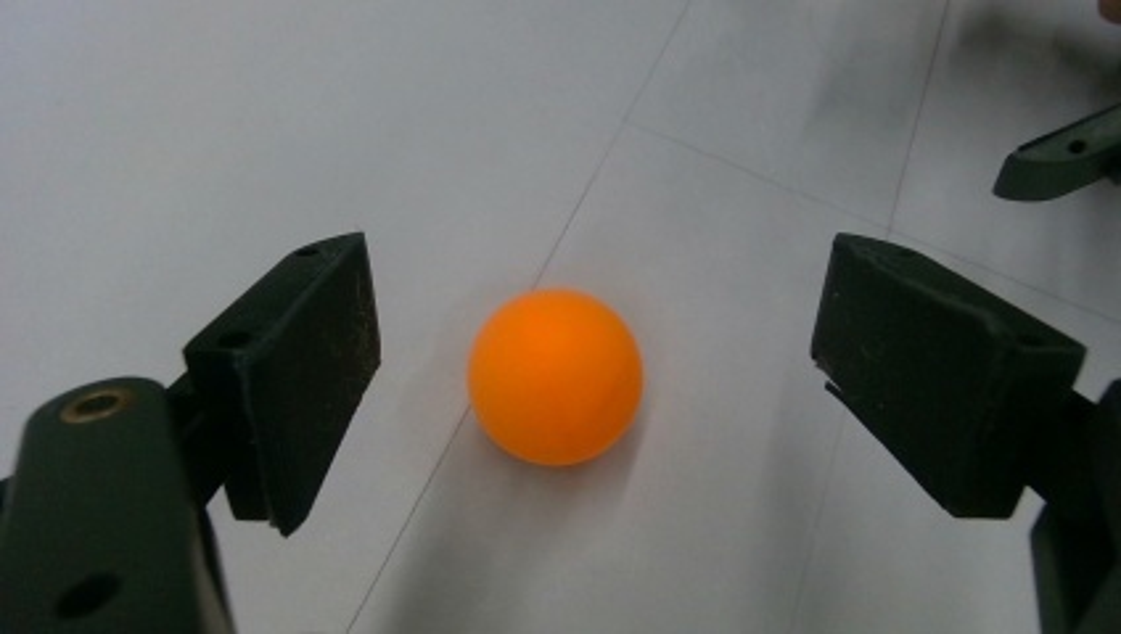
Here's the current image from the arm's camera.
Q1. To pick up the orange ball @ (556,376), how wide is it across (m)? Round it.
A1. I'd say 0.04 m.

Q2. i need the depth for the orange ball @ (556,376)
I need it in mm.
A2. It's about 115 mm away.

